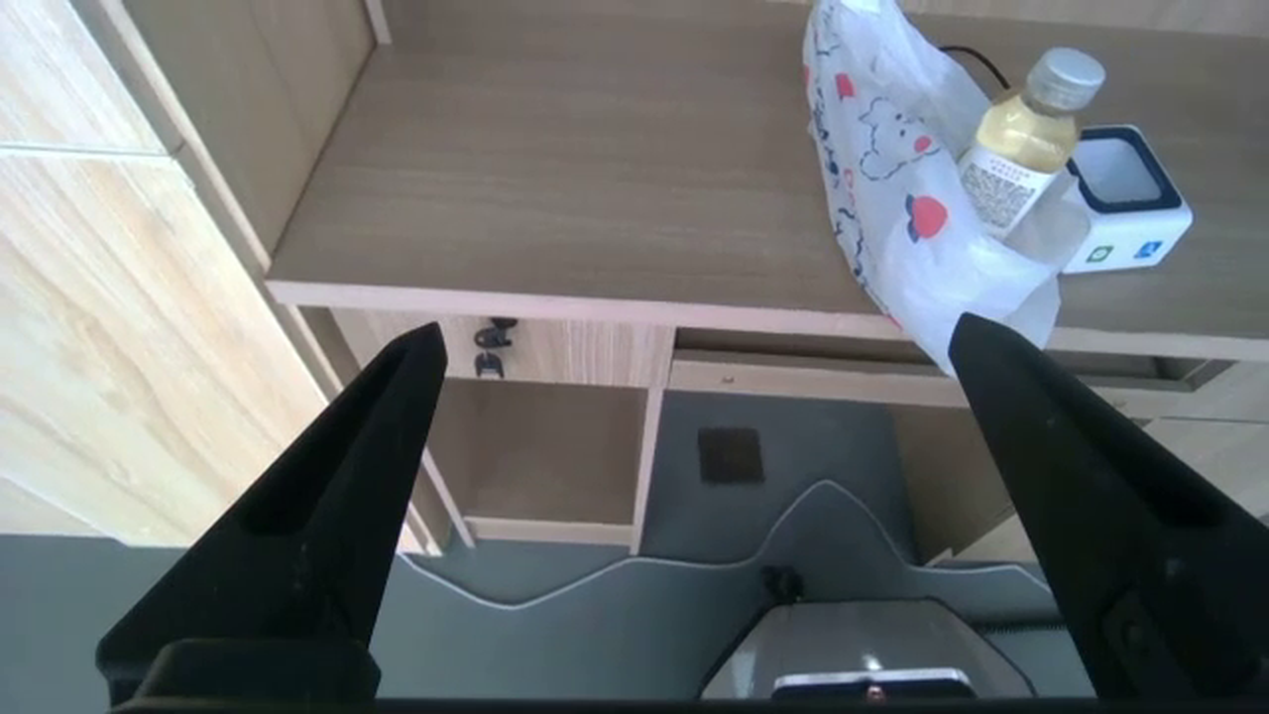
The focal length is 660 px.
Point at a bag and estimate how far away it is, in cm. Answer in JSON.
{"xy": [897, 100], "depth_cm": 45.2}
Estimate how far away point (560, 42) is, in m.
0.70
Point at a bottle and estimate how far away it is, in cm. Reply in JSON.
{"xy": [1020, 151], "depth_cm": 43.1}
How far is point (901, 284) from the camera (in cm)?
43.8
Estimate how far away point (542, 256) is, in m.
0.52
